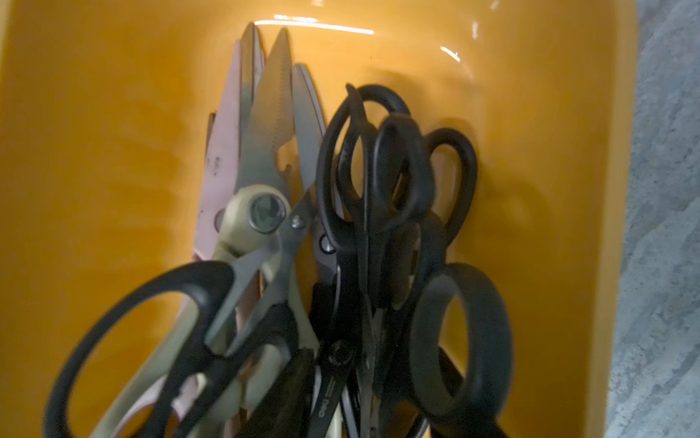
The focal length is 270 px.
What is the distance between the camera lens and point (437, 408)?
0.202 feet

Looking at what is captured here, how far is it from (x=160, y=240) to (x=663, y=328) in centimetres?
24.1

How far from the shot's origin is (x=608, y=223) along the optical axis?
6.3cm

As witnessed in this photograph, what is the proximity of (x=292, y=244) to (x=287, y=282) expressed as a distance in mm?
13

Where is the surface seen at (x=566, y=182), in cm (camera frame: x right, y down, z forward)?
(6.4, -1.0, 7.5)

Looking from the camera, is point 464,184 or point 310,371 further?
point 464,184

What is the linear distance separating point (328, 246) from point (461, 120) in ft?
0.272

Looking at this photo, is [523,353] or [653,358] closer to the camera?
[523,353]

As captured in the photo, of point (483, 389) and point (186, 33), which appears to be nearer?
point (483, 389)

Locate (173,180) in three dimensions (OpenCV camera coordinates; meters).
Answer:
(-0.075, -0.015, 0.118)

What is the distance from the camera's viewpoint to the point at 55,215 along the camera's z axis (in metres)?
0.082

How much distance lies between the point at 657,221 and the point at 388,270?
5.86 inches

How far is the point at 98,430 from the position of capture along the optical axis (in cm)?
7.8

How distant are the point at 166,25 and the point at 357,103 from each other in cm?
7.7

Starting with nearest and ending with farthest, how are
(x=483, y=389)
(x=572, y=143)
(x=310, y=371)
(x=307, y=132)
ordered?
(x=483, y=389)
(x=572, y=143)
(x=310, y=371)
(x=307, y=132)

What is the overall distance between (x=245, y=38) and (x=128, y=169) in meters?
0.068

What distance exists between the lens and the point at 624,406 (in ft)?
0.419

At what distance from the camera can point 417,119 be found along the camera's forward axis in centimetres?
12.4

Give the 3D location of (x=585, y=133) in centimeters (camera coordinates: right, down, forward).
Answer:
(6.6, -2.2, 7.0)

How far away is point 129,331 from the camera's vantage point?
0.355ft

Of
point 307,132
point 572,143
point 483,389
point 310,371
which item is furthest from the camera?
point 307,132

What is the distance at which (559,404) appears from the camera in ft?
0.234

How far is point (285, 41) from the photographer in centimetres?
11.9
